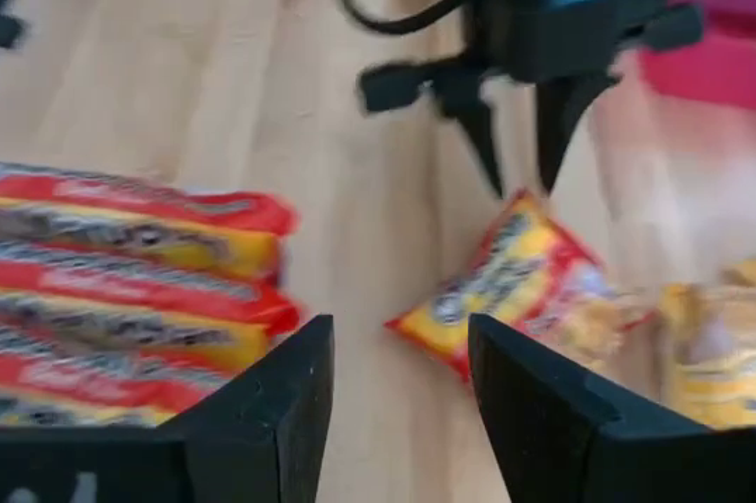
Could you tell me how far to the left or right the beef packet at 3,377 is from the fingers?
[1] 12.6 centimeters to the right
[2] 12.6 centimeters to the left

2

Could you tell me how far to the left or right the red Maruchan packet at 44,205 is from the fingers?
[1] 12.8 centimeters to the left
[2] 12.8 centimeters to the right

1

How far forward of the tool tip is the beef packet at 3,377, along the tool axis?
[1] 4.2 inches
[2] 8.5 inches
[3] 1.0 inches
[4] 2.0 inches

3

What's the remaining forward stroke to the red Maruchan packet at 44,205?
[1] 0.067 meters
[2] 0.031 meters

1

